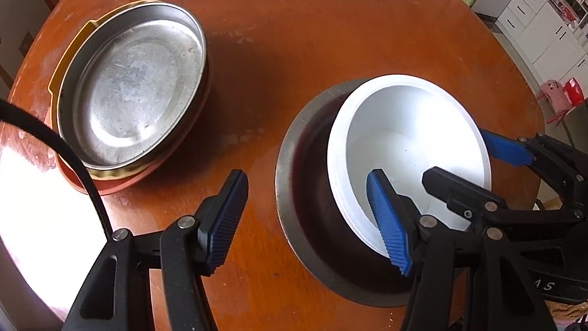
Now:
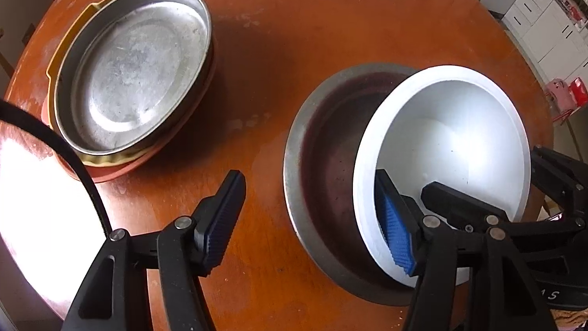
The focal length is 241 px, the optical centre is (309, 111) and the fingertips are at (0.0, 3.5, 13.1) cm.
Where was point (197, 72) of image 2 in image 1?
[194, 91]
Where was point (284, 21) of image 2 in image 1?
[276, 36]
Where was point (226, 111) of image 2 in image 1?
[222, 127]
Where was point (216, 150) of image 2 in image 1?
[213, 164]
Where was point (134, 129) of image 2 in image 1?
[135, 144]
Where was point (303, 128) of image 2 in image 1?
[293, 144]
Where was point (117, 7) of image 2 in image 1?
[115, 25]
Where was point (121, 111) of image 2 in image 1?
[122, 127]
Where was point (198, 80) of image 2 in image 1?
[195, 98]
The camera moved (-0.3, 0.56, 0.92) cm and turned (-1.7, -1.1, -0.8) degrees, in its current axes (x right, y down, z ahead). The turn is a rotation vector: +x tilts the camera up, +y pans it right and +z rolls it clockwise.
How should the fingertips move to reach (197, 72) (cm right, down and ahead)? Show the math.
Match in image 1: (194, 91)
Lens distortion: too large to triangulate
Estimated depth ≈ 12.0 cm
Right of the camera ≈ -6.1 cm
Down from the camera ≈ -2.2 cm
From the fingertips = (right, down, depth) − fingertips = (-6.1, -2.2, 12.0) − (0.0, 3.5, 13.1) = (-6.1, -5.7, -1.1) cm
Between the fingers? no
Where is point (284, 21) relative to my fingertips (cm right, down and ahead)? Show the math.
Match in image 1: (276, 36)
Lens distortion: small
With the camera's turn undone = (276, 36) rotated by (1.7, 1.1, 0.8) degrees = (282, 28)
Shift in y = 28 − 21 = 7 px, too small to triangulate
Estimated depth ≈ 22.2 cm
Right of the camera ≈ -2.4 cm
Down from the camera ≈ -8.8 cm
From the fingertips = (right, down, depth) − fingertips = (-2.4, -8.8, 22.2) − (0.0, 3.5, 13.1) = (-2.4, -12.3, 9.1) cm
Between the fingers? no
